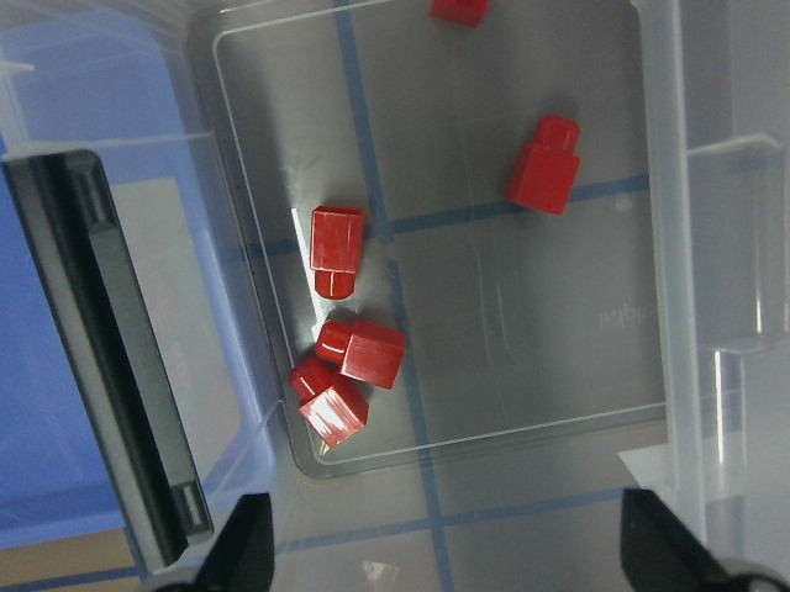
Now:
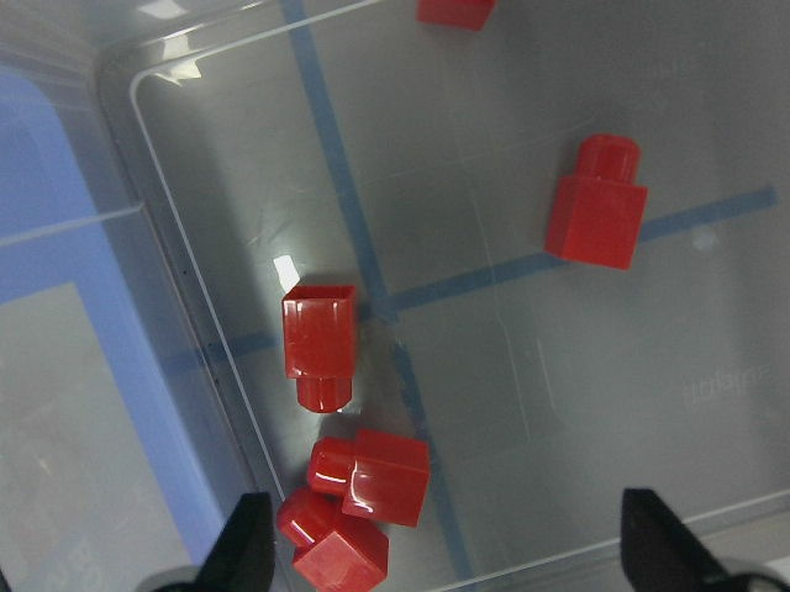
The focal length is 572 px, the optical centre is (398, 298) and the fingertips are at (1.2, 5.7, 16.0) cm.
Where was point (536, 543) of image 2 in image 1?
[479, 421]
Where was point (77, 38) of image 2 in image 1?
[179, 1]
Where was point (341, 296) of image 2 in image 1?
[354, 214]
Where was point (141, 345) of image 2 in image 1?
[206, 237]
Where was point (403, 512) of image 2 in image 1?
[382, 377]
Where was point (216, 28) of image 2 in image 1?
[281, 4]
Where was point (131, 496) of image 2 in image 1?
[202, 329]
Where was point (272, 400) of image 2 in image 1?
[293, 291]
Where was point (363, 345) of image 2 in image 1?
[365, 257]
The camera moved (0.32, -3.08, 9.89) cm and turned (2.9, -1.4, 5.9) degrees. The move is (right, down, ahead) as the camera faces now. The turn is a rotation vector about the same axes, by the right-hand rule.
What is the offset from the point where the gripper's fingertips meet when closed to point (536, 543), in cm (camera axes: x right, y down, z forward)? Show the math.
In image 1: (479, 421)
Lens distortion: small
Corrected for the turn = (479, 421) rotated by (-2.9, 1.4, -5.9) degrees = (508, 442)
Parallax in y = 442 - 543 = -101 px
Pixels from centre = 442 - 298 = 144 px
Depth = (focal length * move down - pixels from centre * move ahead) / parallax = (572 * (-3.08) - 144 * 9.89) / (-101) = (-1761.76 - 1424.16) / (-101) = -3185.92 / (-101) = 31.5 cm
Right of the camera = (x - centre x) * depth / focal length = (536 - 398) * 31.5 / 572 = 7.6 cm
Down from the camera = (y - centre y) * depth / focal length = (543 - 298) * 31.5 / 572 = 13.5 cm
From the fingertips = (right, down, depth) - fingertips = (7.6, 13.5, 31.5) - (1.2, 5.7, 16.0) = (6.4, 7.8, 15.5) cm
Between the fingers? no
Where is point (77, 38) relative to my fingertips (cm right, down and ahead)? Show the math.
In image 1: (179, 1)
Lens distortion: small
Corrected for the turn = (179, 1) rotated by (-2.9, 1.4, -5.9) degrees = (173, 62)
Parallax in x = 173 - 77 = 96 px
Pixels from centre = 173 - 398 = -225 px
Depth = (focal length * move right - pixels from centre * move ahead) / parallax = (572 * 0.32 - (-225) * 9.89) / 96 = (183.04 - (-2225.25)) / 96 = 2408.29 / 96 = 25.1 cm
Right of the camera = (x - centre x) * depth / focal length = (77 - 398) * 25.1 / 572 = -14.1 cm
Down from the camera = (y - centre y) * depth / focal length = (38 - 298) * 25.1 / 572 = -11.4 cm
From the fingertips = (right, down, depth) - fingertips = (-14.1, -11.4, 25.1) - (1.2, 5.7, 16.0) = (-15.3, -17.1, 9.1) cm
Between the fingers? no
